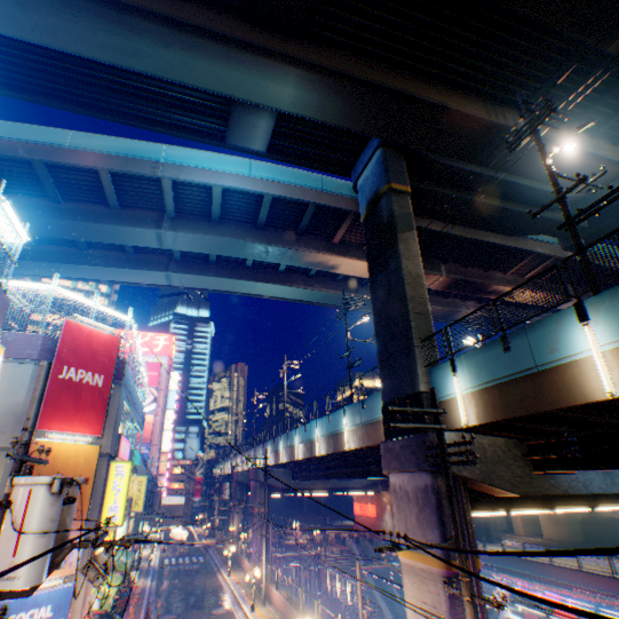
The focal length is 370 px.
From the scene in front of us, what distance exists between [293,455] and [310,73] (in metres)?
27.4

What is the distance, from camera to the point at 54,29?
47.7ft

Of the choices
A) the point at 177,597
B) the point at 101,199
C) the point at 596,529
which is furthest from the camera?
the point at 596,529

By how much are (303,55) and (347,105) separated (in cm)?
302

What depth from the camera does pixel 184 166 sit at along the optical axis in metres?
22.7

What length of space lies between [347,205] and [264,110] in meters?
8.46

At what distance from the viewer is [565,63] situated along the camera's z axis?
18158 mm

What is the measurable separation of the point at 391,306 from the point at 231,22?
1411 cm

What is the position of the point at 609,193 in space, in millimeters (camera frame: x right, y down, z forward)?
(7980, -3065, 10208)

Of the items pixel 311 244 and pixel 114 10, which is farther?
pixel 311 244

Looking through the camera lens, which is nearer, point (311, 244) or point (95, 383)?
point (95, 383)

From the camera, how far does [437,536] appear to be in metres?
12.9

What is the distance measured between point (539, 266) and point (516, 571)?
83.8 feet

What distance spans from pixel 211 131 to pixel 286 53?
6.89 metres

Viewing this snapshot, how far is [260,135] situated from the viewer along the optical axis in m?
21.1

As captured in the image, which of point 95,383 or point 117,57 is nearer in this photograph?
point 95,383

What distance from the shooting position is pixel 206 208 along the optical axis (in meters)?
25.0

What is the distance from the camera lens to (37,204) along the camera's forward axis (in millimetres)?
23029

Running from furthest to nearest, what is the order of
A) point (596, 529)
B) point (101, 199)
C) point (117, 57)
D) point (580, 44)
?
1. point (596, 529)
2. point (101, 199)
3. point (580, 44)
4. point (117, 57)

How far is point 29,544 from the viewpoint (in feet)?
18.5

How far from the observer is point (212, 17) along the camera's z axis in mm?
15356

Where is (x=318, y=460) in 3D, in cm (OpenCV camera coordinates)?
(71, 1270, 3038)

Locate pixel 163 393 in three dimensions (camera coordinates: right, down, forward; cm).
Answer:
(-2536, 1449, 6178)
